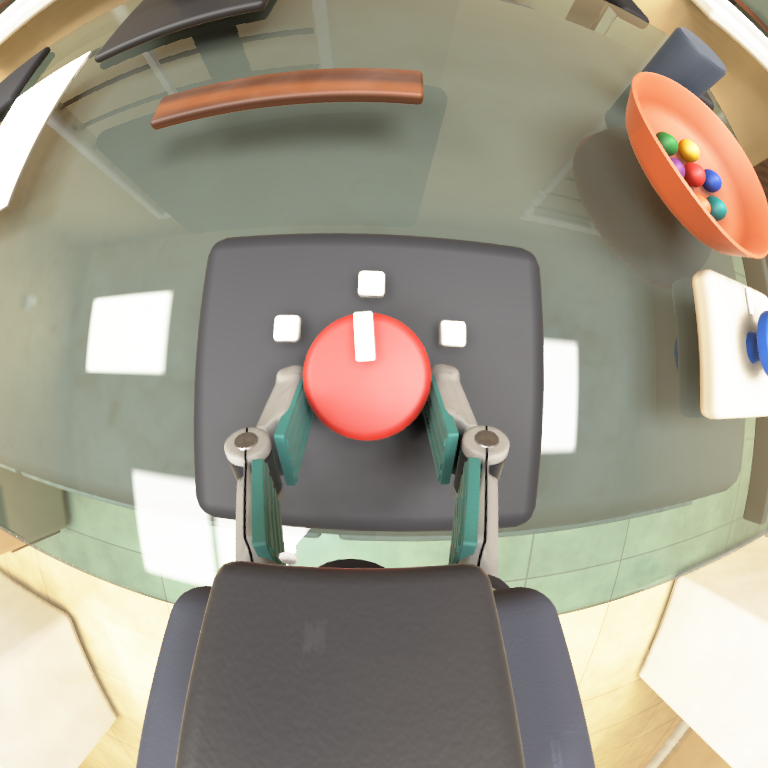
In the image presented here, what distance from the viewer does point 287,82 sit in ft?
0.595

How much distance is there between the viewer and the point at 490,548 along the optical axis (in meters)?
0.077

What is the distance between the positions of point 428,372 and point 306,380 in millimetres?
45

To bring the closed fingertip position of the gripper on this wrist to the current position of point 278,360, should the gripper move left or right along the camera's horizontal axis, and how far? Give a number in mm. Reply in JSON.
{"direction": "left", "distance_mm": 42}

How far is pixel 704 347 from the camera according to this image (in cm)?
18.6

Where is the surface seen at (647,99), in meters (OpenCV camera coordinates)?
(0.245, -0.264, 0.175)

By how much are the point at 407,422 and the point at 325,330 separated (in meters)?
0.045

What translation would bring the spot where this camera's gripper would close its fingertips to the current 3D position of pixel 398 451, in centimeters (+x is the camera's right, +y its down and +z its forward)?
(1.3, 2.1, 1.8)

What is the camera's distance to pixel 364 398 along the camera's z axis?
4.89 inches

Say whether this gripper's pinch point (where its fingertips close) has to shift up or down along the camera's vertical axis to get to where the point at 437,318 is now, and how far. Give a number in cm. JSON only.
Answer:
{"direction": "up", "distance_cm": 4.0}

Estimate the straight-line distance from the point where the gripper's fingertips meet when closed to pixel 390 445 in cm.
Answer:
2.7

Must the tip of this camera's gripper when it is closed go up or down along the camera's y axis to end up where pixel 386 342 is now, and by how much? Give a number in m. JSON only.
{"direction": "up", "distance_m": 0.025}

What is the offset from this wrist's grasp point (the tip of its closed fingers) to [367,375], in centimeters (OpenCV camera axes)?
(0.0, -1.3, -1.1)

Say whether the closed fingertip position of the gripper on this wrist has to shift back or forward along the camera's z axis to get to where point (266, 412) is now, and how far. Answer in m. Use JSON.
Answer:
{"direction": "back", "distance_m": 0.022}

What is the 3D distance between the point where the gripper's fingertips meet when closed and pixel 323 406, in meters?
0.020

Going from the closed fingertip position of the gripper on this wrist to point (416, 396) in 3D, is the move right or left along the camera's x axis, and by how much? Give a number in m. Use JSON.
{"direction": "right", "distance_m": 0.018}

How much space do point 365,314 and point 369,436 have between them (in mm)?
44

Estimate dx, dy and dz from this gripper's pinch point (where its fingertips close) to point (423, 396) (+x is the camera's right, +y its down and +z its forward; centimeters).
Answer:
(2.1, -0.5, -1.0)

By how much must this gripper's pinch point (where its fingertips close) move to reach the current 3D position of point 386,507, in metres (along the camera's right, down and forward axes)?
(0.008, 0.047, 0.017)

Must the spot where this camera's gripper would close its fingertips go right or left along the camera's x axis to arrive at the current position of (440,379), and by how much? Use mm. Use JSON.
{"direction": "right", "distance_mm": 28}
